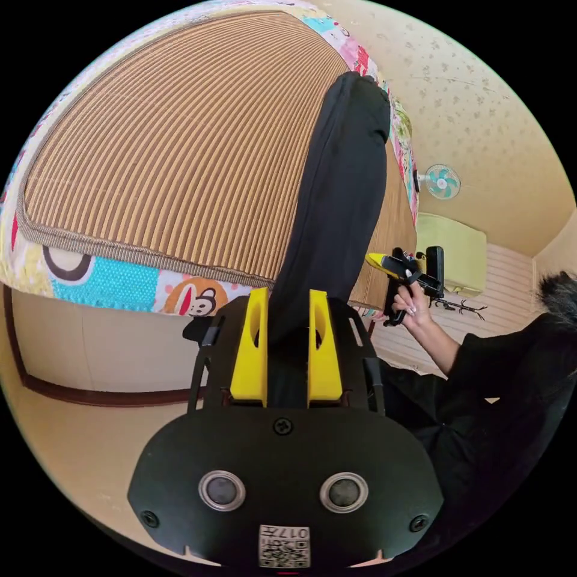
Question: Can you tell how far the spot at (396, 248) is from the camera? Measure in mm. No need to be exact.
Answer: 755 mm

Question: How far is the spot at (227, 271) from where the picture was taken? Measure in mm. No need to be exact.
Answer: 247 mm

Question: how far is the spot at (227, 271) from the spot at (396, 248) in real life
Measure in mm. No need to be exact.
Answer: 841 mm

